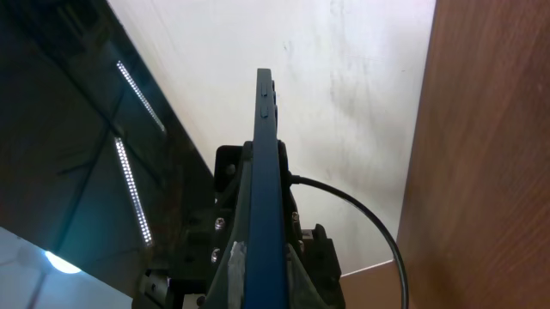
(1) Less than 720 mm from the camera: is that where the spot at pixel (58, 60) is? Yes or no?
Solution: No
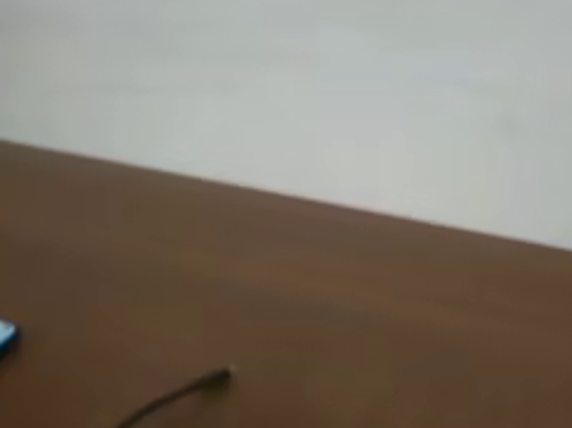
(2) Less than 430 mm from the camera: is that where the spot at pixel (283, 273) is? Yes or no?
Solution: No
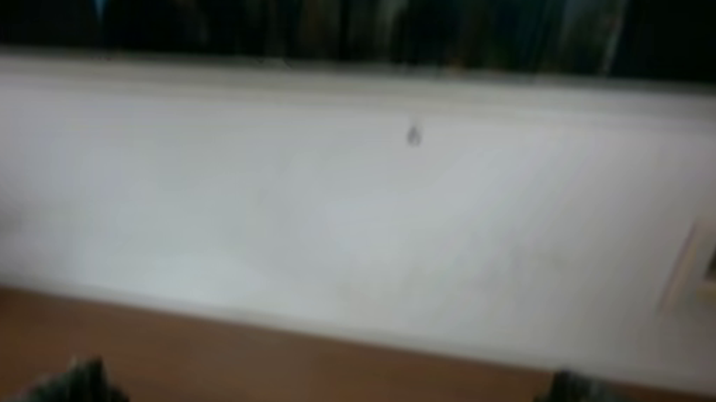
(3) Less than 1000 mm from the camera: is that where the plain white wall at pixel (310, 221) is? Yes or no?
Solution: Yes
